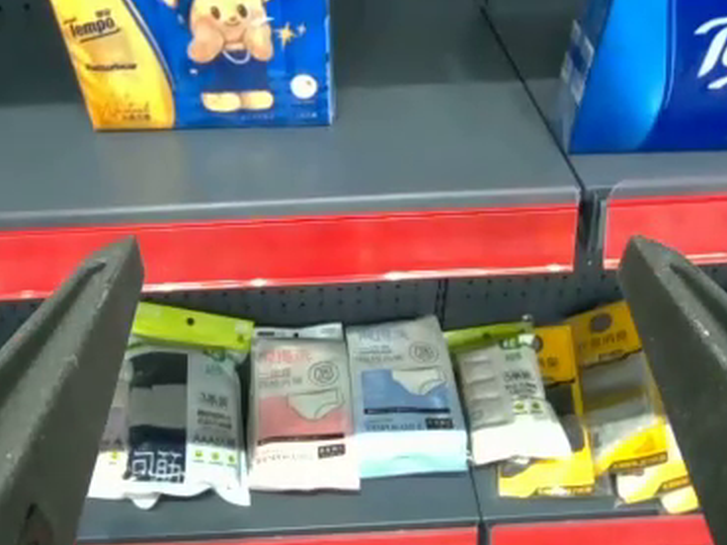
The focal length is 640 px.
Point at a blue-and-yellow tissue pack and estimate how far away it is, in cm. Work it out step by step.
Pixel: (192, 4)
Endpoints: (60, 28), (328, 28)
Span in the image = 328 − 60 = 268 px
Physical span ≈ 16.2 cm
Distance from the camera = focal length × physical span ÷ span in the image = 640 × 16.2 ÷ 268 = 38.7 cm
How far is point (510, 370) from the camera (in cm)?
77.5
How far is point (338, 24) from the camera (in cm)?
55.9
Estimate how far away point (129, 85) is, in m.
0.411
